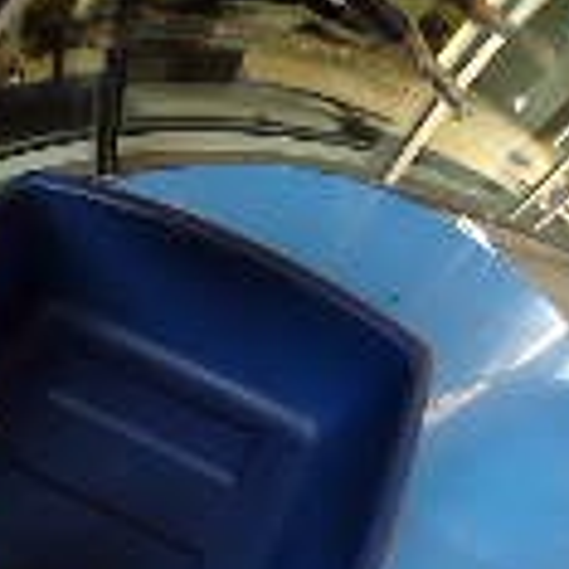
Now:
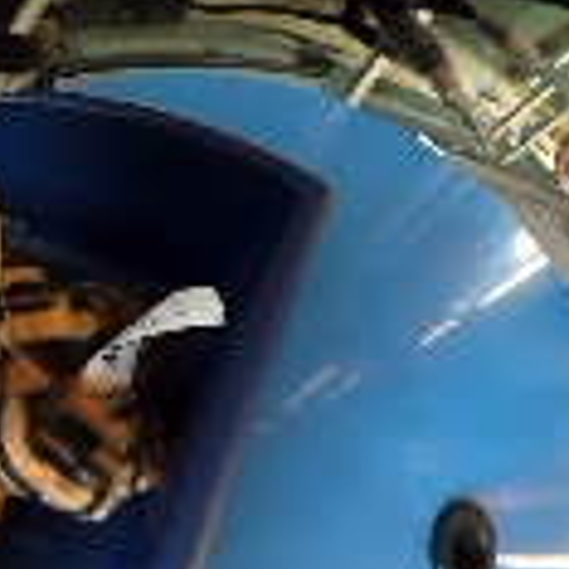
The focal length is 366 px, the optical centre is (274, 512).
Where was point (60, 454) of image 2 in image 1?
moved
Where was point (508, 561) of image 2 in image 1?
out of view
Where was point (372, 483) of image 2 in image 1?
out of view
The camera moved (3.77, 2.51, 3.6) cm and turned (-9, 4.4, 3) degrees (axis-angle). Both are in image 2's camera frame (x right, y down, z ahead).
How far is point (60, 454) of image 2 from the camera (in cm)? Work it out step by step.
In image 1: it moved, so can't triangulate
Estimated depth ≈ 9.8 cm
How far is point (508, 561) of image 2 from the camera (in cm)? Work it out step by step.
In image 1: out of view, so can't triangulate
Estimated depth ≈ 27.5 cm
